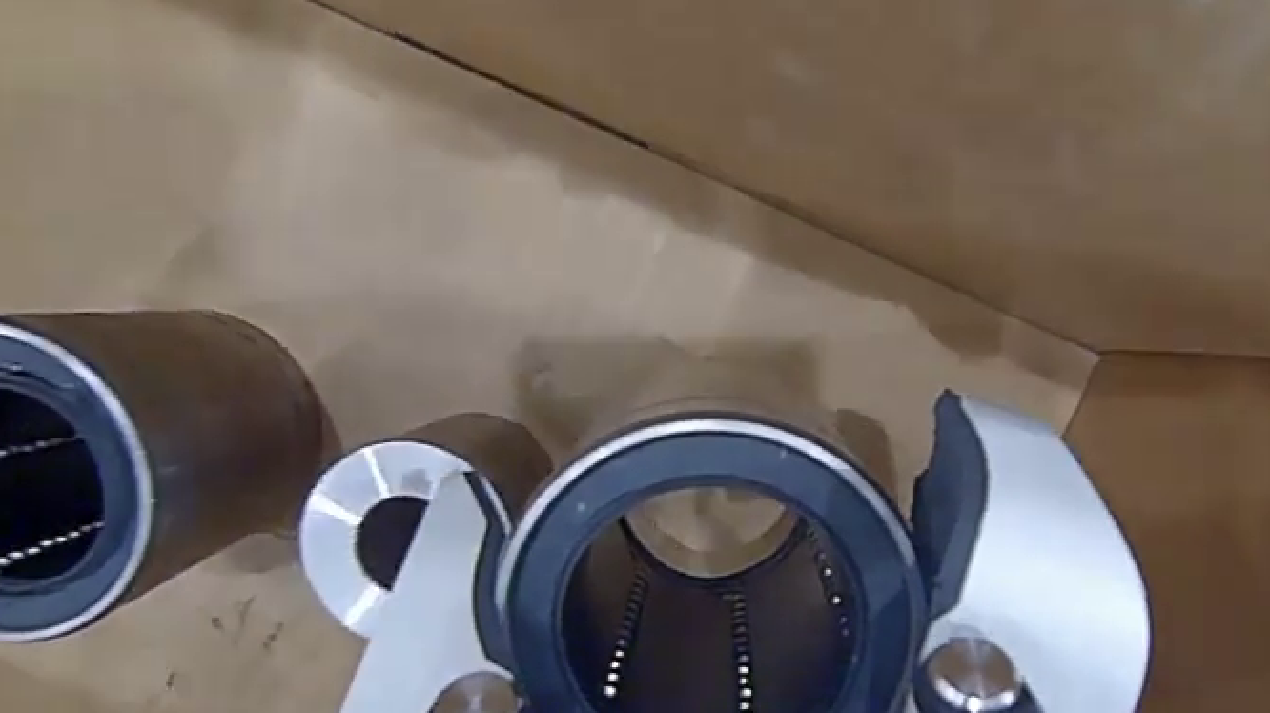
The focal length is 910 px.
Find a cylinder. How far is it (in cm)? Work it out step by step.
Location: (25, 469)
Opposite edges: (76, 313), (85, 625)
Size in pixels = sqrt((85 - 76)^2 + (625 - 313)^2) = 312 px
Physical size: about 4.9 cm
Depth = focal length * physical size / size in pixels = 910 * 4.9 / 312 = 14.3 cm
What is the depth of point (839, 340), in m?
0.20
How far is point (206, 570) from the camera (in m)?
0.21
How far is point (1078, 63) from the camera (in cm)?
7.3
